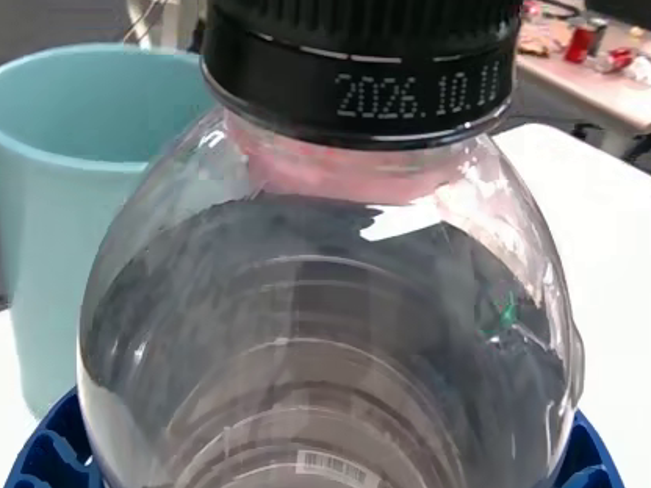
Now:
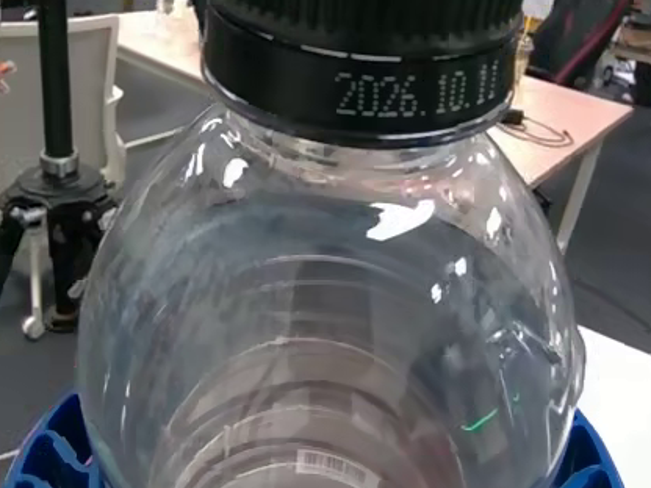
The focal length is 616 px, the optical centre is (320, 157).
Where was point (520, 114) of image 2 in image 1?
out of view
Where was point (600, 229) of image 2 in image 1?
out of view
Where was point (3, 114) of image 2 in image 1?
out of view
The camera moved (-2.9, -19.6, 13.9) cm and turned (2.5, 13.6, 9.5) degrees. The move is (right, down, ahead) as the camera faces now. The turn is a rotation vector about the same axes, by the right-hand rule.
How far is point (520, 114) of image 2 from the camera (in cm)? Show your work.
In image 1: out of view, so can't triangulate
Estimated depth ≈ 181.4 cm
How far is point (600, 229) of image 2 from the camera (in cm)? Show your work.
In image 1: out of view, so can't triangulate
Estimated depth ≈ 290.3 cm
